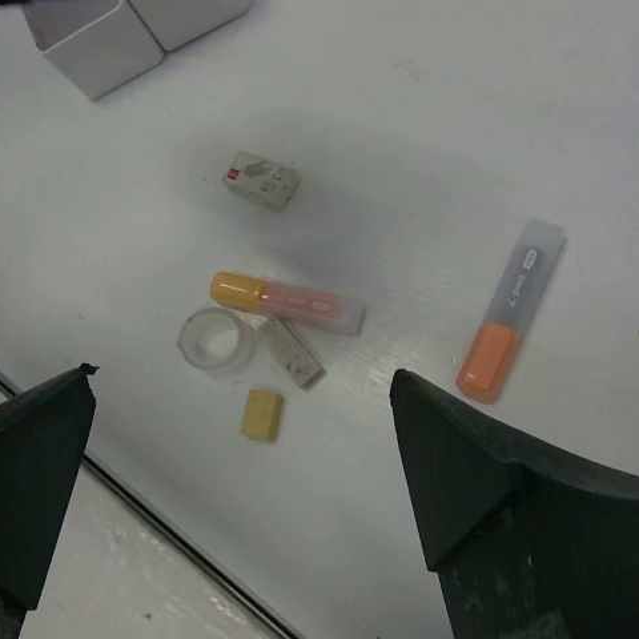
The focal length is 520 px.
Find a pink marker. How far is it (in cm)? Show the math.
Location: (288, 300)
Edges: (210, 284), (362, 319)
Span in the image = sqrt((362 - 210)^2 + (319 - 284)^2) = 156 px
True span ≈ 11.7 cm
Depth = focal length * true span / span in the image = 520 * 11.7 / 156 = 39.0 cm
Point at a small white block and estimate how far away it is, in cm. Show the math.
Location: (262, 180)
Edges: (230, 165), (294, 194)
Span in the image = sqrt((294 - 230)^2 + (194 - 165)^2) = 70 px
True span ≈ 5.7 cm
Depth = focal length * true span / span in the image = 520 * 5.7 / 70 = 42.3 cm
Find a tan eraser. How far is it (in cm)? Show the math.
Location: (261, 413)
Edges: (257, 439), (267, 391)
Span in the image = sqrt((267 - 257)^2 + (439 - 391)^2) = 49 px
True span ≈ 3.3 cm
Depth = focal length * true span / span in the image = 520 * 3.3 / 49 = 35.0 cm
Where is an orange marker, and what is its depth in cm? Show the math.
Location: (509, 326)
Edges: (491, 302), (531, 320)
Span in the image = sqrt((531 - 491)^2 + (320 - 302)^2) = 44 px
True span ≈ 2.5 cm
Depth = focal length * true span / span in the image = 520 * 2.5 / 44 = 29.5 cm
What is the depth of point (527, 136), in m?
0.350
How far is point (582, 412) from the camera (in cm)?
29.5
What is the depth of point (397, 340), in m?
0.346
